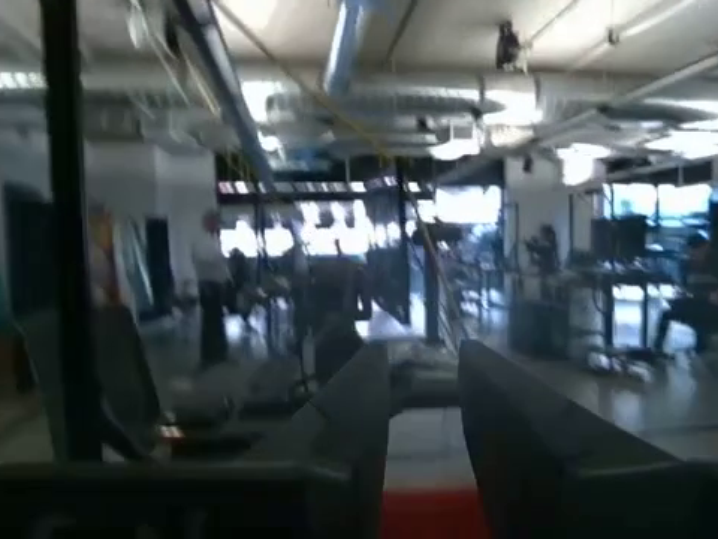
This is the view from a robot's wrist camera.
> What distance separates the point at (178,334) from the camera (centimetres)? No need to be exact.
The point at (178,334) sits about 484 centimetres away.
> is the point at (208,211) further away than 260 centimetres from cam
Yes.
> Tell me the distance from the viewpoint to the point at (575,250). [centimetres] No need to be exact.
502 centimetres.
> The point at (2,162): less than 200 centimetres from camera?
No.
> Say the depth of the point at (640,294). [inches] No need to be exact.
Roughly 188 inches from the viewpoint.
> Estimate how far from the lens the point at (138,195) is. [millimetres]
4892 millimetres.
